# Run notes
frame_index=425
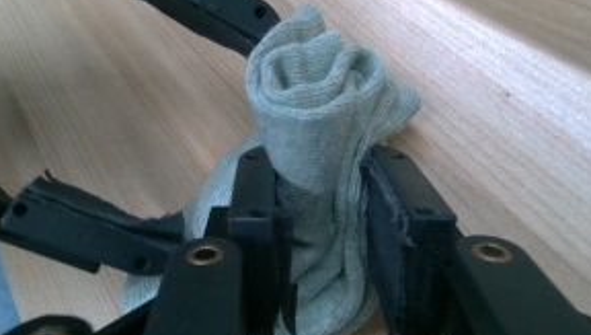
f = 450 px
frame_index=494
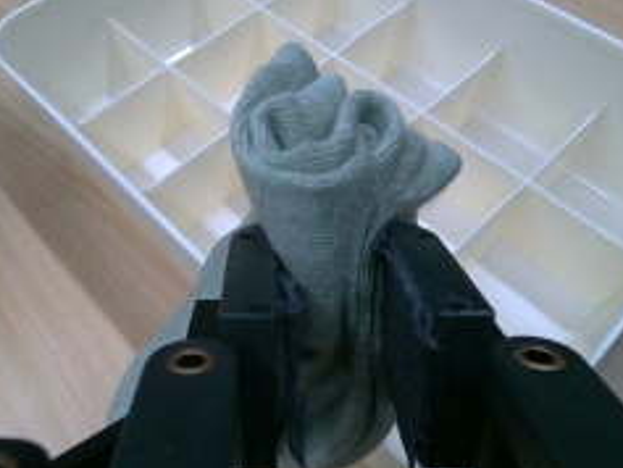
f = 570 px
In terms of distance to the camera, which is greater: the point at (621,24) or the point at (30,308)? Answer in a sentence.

The point at (621,24), it's more distant.

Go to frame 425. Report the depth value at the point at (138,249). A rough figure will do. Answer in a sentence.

It's roughly 10 centimeters from the lens.

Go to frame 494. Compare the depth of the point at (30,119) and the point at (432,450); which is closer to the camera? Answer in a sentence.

The point at (432,450) is in front.

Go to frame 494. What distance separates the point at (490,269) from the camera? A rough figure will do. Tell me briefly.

28 centimeters or so.

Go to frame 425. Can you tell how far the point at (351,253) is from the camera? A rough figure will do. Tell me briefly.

Looks like 9 centimeters.

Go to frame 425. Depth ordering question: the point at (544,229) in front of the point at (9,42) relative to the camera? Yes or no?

Yes.

